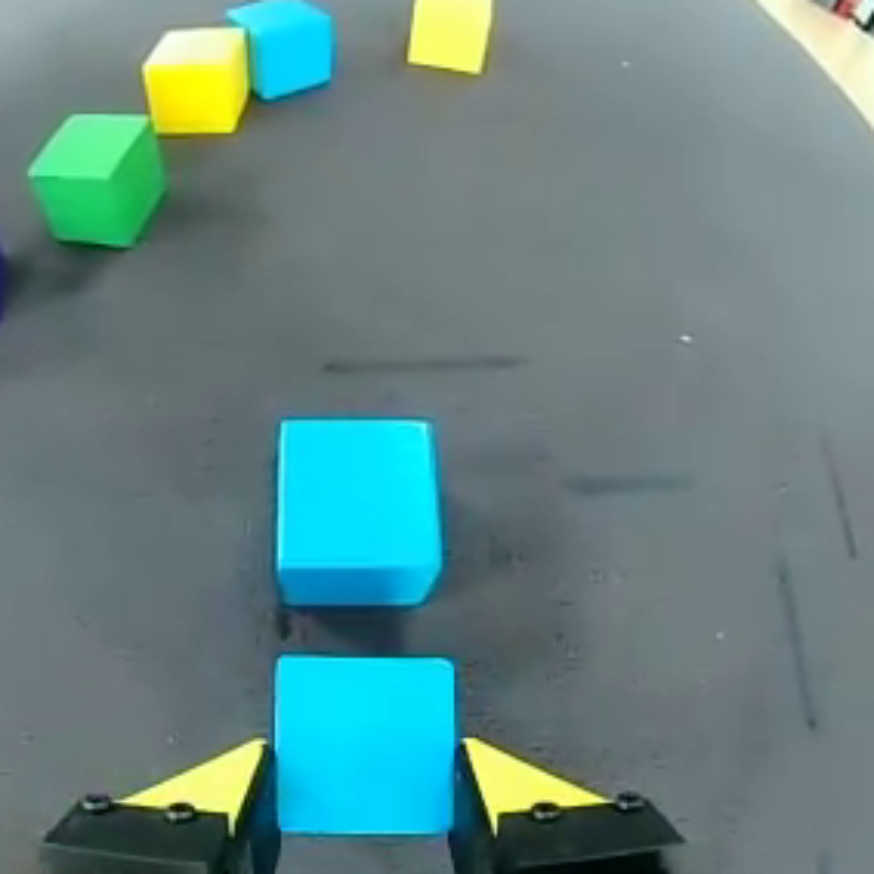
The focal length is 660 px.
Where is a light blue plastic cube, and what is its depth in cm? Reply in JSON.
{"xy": [362, 727], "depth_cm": 10.0}
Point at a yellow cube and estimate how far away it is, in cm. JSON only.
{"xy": [193, 72], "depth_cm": 17.4}
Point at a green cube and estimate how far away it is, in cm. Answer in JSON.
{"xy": [97, 171], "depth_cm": 15.0}
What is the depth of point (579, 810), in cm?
7.8
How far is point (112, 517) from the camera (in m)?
0.146
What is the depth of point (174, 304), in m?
0.169
